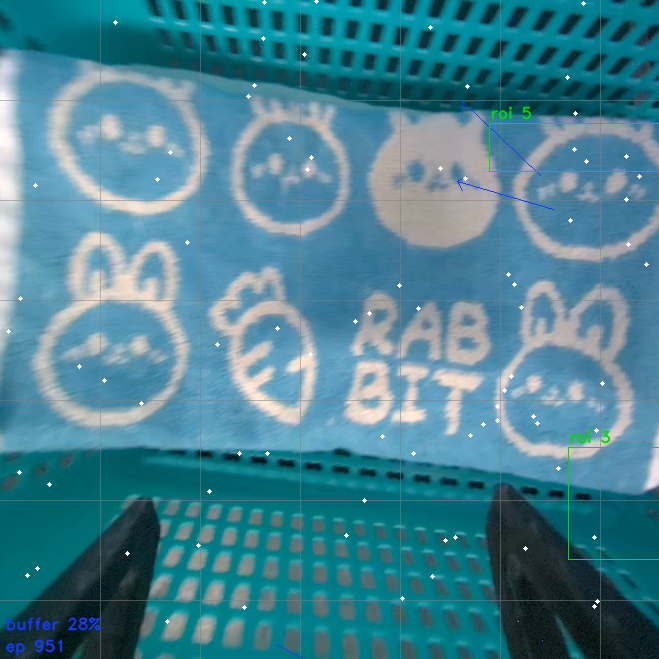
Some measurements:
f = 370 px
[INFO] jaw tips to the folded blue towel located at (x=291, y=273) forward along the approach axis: 7.8 cm.
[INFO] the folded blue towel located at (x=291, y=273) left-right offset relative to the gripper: Left 0.5 cm.
